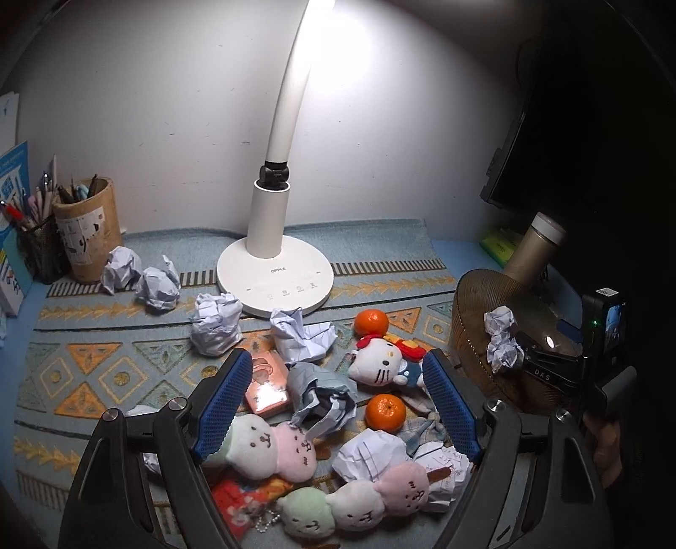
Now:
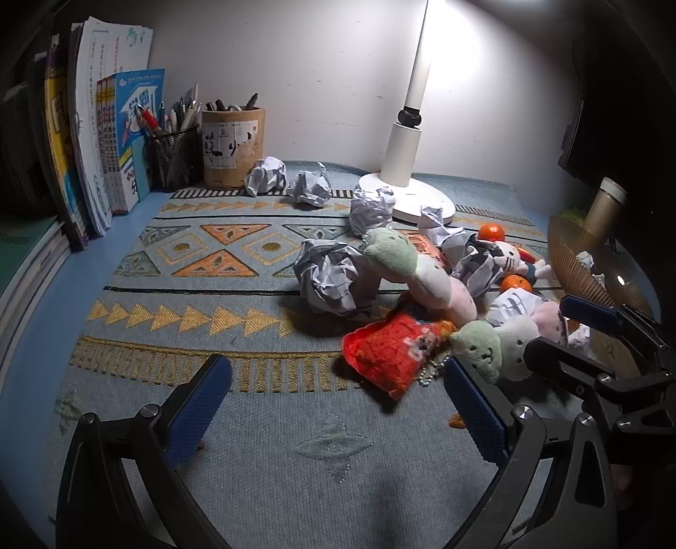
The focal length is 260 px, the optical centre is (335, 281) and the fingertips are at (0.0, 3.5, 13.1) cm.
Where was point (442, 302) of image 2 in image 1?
[264, 477]
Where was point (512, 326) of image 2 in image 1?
[342, 500]
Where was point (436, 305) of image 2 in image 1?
[257, 477]
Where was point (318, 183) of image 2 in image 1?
[160, 289]
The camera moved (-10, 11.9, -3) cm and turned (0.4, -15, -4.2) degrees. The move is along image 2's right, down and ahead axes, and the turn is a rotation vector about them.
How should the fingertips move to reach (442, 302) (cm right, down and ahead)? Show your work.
Same point in image 1: (264, 477)
Lens distortion: too large to triangulate
Depth ≈ 17.7 cm
Right of the camera ≈ 7.8 cm
Down from the camera ≈ 1.5 cm
Offset = (right, down, depth) - fingertips = (7.8, 1.5, 17.7) - (0.0, 3.5, 13.1) = (7.8, -2.0, 4.6) cm
Between the fingers? no
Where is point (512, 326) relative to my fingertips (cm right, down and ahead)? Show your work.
Same point in image 1: (342, 500)
Lens distortion: too large to triangulate
Depth ≈ 15.7 cm
Right of the camera ≈ 13.0 cm
Down from the camera ≈ 3.3 cm
Offset = (right, down, depth) - fingertips = (13.0, 3.3, 15.7) - (0.0, 3.5, 13.1) = (13.0, -0.2, 2.6) cm
Between the fingers? no
